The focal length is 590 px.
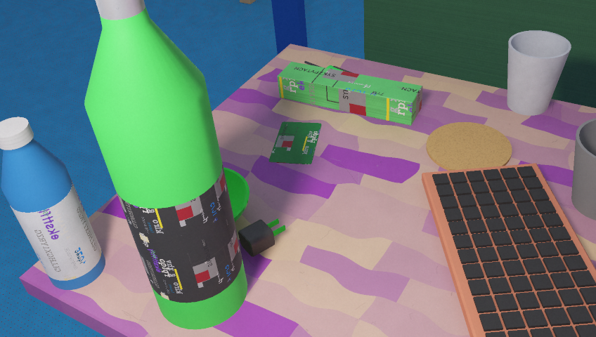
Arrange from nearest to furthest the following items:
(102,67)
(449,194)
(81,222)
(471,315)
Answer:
(102,67)
(471,315)
(81,222)
(449,194)

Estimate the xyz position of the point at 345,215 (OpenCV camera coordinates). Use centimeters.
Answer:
(5.2, 5.2, 64.3)

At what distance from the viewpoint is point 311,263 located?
59.5cm

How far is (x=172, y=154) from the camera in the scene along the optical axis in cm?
41.8

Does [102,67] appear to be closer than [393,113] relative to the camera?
Yes

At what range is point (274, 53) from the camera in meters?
2.399

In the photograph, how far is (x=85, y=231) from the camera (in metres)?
0.572

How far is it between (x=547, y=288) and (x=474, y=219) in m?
0.103

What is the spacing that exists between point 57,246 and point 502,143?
1.676 ft

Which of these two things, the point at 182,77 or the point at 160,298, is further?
the point at 160,298

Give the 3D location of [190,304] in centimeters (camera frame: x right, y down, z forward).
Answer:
(-9.6, 12.0, 52.0)

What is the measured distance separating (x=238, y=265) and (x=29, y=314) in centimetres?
114.2

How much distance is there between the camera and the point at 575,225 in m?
0.607

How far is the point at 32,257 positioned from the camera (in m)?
1.613

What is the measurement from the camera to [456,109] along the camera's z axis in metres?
0.782

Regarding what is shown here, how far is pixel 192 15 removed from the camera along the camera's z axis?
274.4 centimetres

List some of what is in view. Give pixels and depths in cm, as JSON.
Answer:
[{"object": "keyboard", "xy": [512, 253], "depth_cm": 56.2}, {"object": "box", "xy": [351, 93], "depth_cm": 77.3}, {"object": "bottle", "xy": [166, 166], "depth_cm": 42.2}, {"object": "plug", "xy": [258, 236], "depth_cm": 59.7}]

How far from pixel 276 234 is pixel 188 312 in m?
0.131
